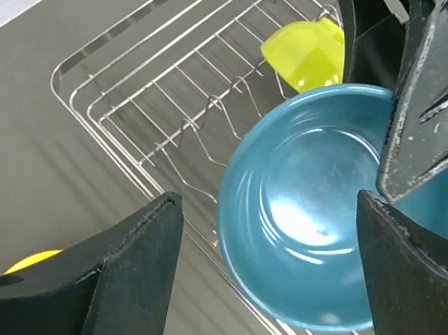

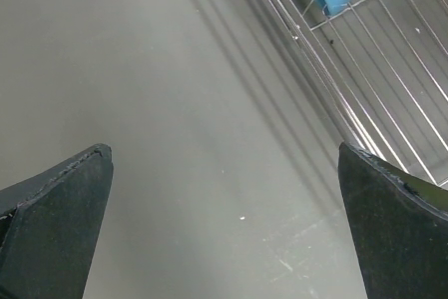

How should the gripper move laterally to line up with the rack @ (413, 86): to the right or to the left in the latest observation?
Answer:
right
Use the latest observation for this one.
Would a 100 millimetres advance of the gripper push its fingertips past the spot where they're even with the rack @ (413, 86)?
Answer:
no
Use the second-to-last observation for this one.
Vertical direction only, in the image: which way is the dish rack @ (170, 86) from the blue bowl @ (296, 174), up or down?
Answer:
up
